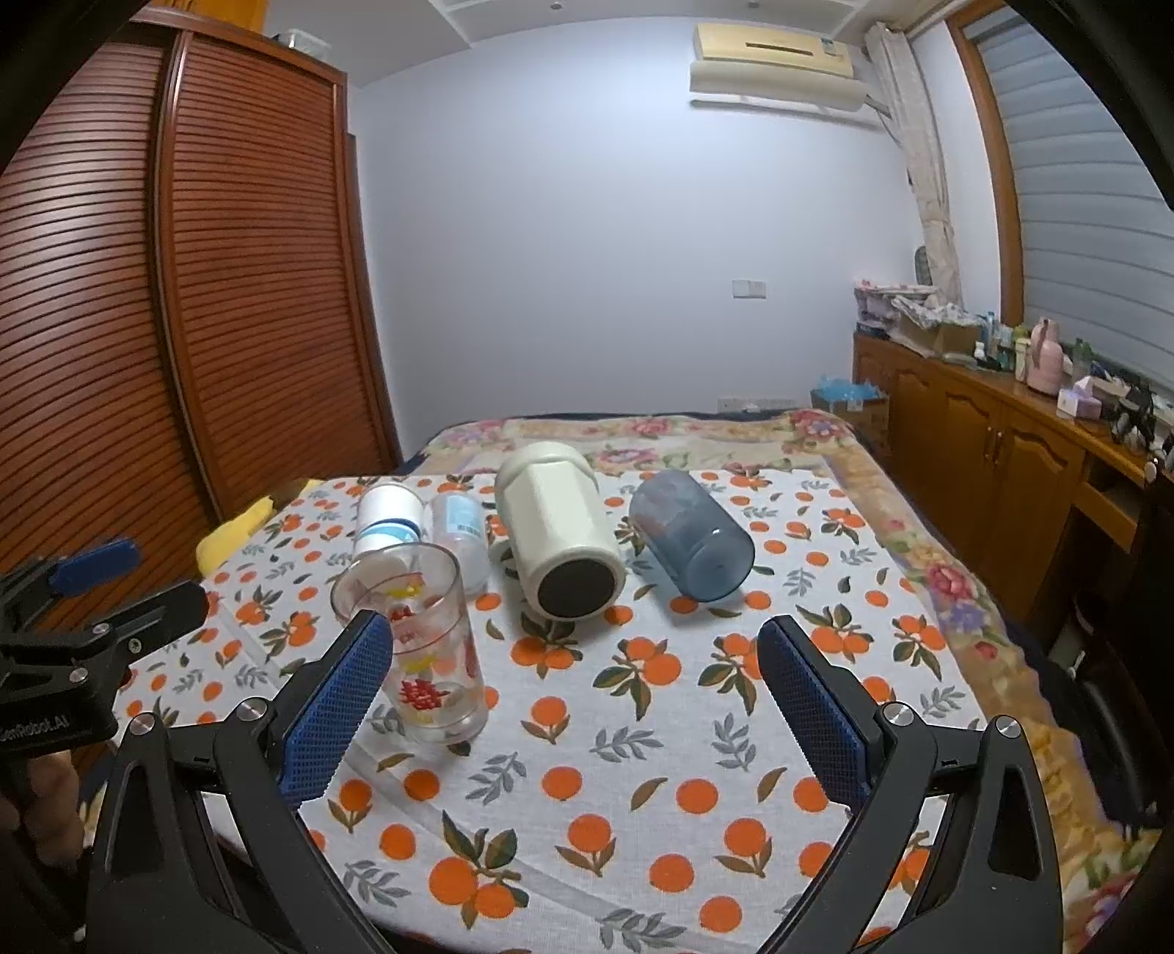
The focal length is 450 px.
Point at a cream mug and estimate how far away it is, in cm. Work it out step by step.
Location: (558, 536)
Endpoints: (510, 547), (607, 516)
Size in the image = √((607 - 510)² + (547 - 516)²) = 102 px
True size ≈ 7.0 cm
Depth = focal length · true size / size in the image = 450 · 7.0 / 102 = 30.9 cm
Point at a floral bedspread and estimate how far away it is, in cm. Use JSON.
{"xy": [954, 588], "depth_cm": 57.5}
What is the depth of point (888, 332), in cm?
161.0
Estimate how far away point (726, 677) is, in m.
0.249
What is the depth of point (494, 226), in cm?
193.1
